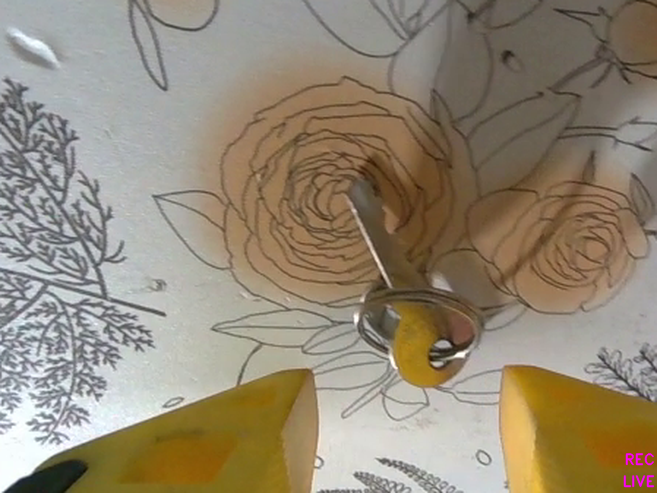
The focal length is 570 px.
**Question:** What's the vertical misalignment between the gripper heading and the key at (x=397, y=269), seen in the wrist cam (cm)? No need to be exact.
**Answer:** 2 up

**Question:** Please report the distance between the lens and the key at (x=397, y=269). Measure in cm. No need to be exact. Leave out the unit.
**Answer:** 9

